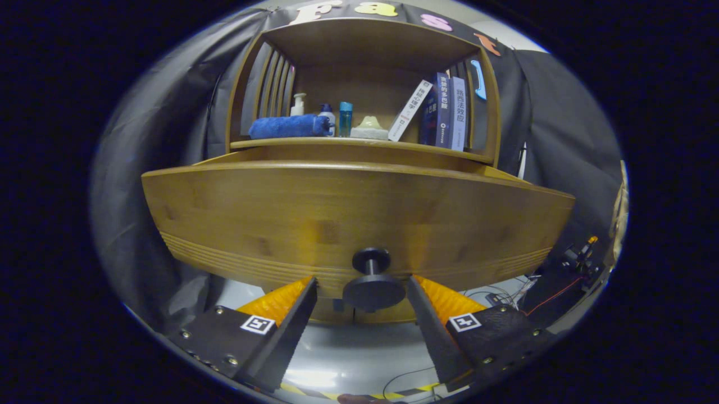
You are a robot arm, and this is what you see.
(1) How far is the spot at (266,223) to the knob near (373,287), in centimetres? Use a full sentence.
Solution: Measured point to point, the spot at (266,223) and the knob near (373,287) are 8.7 centimetres apart.
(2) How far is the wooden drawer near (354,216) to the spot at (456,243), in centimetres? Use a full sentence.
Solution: Measured point to point, the wooden drawer near (354,216) and the spot at (456,243) are 8.3 centimetres apart.
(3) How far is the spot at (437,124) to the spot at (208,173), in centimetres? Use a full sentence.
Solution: Measured point to point, the spot at (437,124) and the spot at (208,173) are 48.3 centimetres apart.
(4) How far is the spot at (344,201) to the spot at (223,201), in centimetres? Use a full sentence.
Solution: Measured point to point, the spot at (344,201) and the spot at (223,201) are 9.2 centimetres apart.
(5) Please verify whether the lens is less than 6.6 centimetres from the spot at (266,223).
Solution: No.
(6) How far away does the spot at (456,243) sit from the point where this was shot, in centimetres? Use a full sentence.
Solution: The z-distance from the camera to the spot at (456,243) is 12.8 centimetres.
